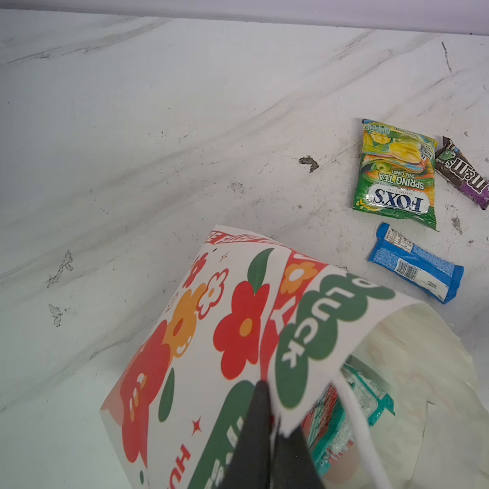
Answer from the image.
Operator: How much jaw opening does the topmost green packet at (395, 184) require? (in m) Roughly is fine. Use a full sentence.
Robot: The breadth of the topmost green packet at (395, 184) is about 0.12 m.
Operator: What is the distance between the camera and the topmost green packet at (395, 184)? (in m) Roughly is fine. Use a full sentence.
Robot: The camera is separated from the topmost green packet at (395, 184) by 0.42 m.
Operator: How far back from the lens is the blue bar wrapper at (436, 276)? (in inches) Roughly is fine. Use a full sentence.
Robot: Seen from the camera, the blue bar wrapper at (436, 276) lies at a depth of 16 in.
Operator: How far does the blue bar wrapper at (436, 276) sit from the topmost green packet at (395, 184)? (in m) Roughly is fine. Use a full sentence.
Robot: The blue bar wrapper at (436, 276) lies at a distance from the topmost green packet at (395, 184) of about 0.14 m.
